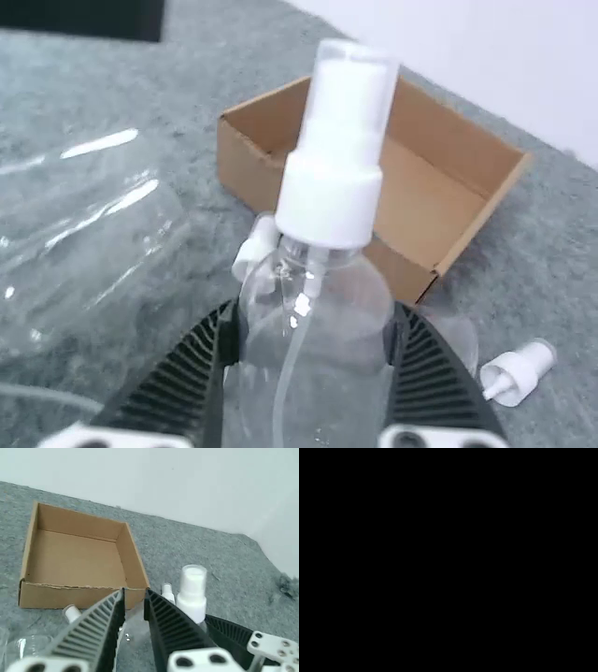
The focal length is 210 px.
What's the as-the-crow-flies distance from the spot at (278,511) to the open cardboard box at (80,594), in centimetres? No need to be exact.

69

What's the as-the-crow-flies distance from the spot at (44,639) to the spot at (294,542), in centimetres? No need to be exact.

70

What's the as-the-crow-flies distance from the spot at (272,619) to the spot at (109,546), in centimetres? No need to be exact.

38

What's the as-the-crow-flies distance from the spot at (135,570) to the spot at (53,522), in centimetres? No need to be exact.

16

